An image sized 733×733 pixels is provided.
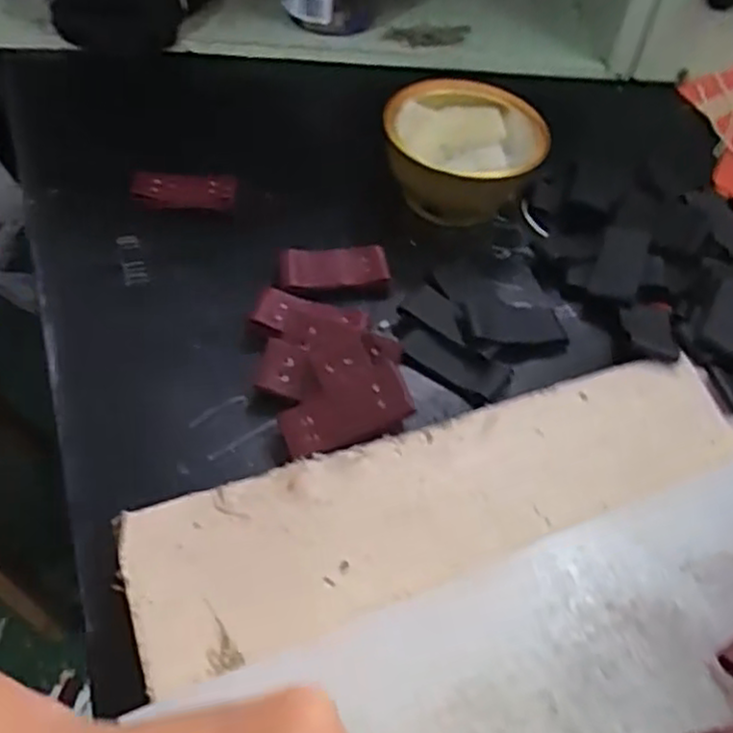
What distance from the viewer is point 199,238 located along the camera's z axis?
452 mm

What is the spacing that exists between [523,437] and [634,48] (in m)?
0.41

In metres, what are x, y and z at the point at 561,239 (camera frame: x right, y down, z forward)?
(0.124, -0.081, 0.468)

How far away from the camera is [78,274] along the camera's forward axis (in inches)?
17.02

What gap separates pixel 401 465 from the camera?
1.081 ft

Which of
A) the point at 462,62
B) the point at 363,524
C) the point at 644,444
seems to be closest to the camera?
the point at 363,524

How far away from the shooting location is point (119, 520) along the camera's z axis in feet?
0.98

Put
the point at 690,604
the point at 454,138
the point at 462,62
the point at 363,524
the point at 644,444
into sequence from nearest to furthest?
1. the point at 690,604
2. the point at 363,524
3. the point at 644,444
4. the point at 454,138
5. the point at 462,62

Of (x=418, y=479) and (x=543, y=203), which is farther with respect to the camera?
(x=543, y=203)

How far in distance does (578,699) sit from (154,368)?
25.6 cm

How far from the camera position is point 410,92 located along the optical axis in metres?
0.48

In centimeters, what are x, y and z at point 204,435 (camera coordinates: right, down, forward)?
(-7.9, 3.4, 35.9)

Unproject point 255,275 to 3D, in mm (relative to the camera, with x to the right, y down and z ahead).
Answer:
(-64, -53, 426)

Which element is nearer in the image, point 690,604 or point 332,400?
point 690,604

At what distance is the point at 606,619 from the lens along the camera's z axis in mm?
269

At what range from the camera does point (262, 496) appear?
1.030ft

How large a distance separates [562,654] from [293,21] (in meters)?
0.56

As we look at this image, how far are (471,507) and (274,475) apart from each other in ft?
0.28

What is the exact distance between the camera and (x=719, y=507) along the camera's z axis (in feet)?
0.99

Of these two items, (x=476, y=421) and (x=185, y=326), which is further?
(x=185, y=326)

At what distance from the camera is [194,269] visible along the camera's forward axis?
435 millimetres

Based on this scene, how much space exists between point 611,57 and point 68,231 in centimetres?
45.1

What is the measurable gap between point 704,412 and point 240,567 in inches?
9.29
